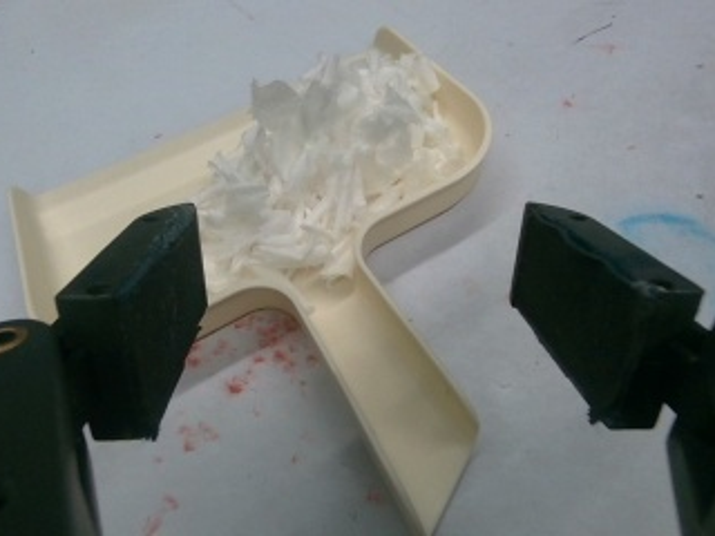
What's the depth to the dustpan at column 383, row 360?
Its depth is about 0.152 meters.

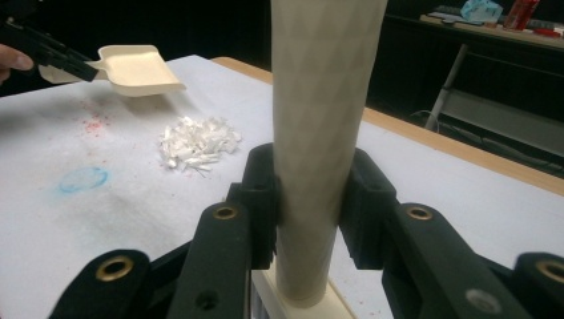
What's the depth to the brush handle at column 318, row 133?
Its depth is about 0.071 meters.

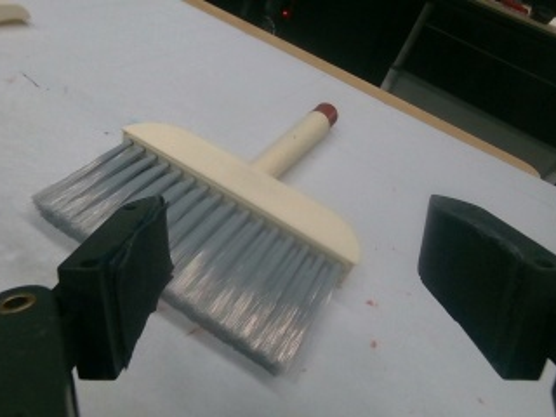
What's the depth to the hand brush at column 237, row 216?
Its depth is about 0.211 meters.

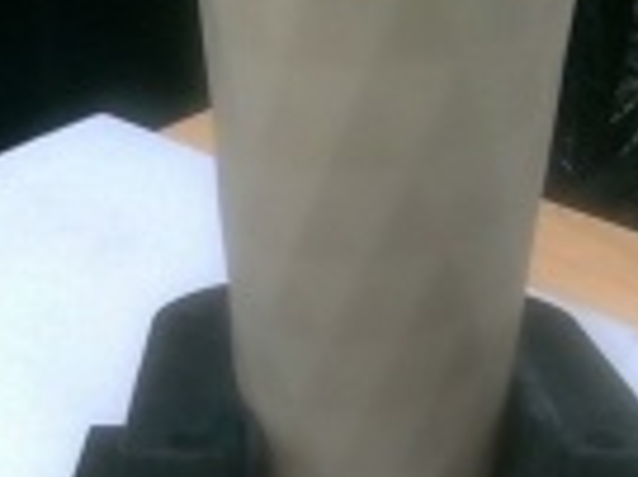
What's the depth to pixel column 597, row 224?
Its depth is about 0.457 meters.

